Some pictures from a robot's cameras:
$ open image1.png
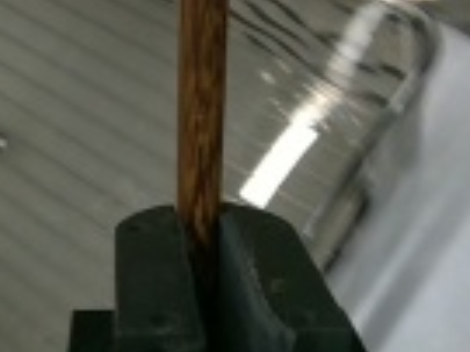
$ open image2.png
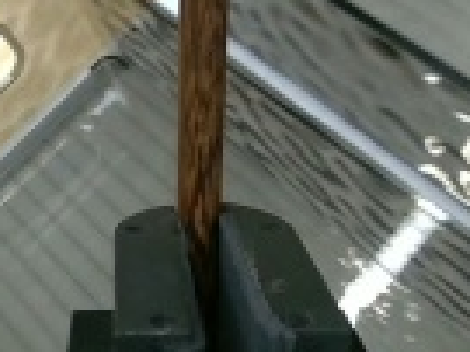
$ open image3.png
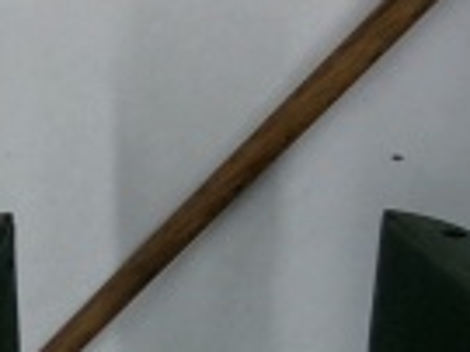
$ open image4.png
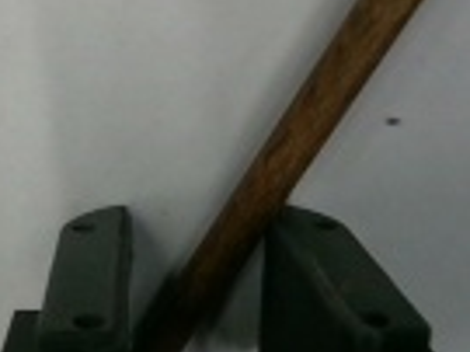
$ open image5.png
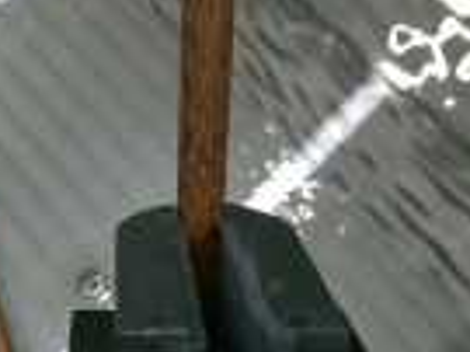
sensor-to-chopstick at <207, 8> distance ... 0.085 metres.
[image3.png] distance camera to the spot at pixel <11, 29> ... 0.132 metres.
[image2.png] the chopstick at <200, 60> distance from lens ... 0.092 metres.
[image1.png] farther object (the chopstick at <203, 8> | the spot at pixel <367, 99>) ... The spot at pixel <367, 99>.
